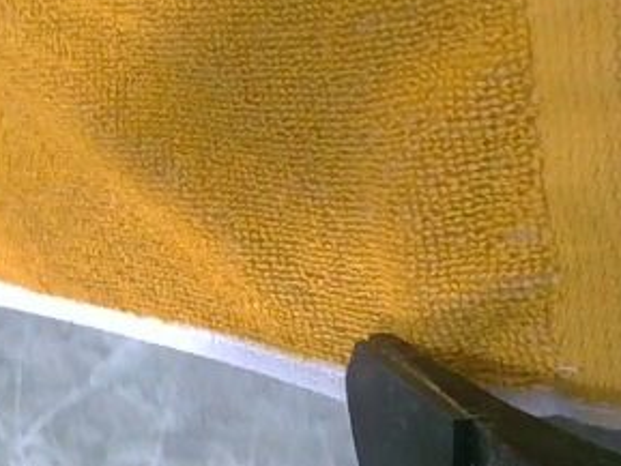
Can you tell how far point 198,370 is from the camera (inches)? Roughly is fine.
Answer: It's 7 in away.
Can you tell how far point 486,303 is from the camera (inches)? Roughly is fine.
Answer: It's 5 in away.
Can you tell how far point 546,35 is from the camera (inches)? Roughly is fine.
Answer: It's 5 in away.
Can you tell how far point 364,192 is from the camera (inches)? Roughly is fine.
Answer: It's 6 in away.
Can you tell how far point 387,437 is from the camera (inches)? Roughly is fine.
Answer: It's 5 in away.
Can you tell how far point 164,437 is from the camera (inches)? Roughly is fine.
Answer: It's 7 in away.
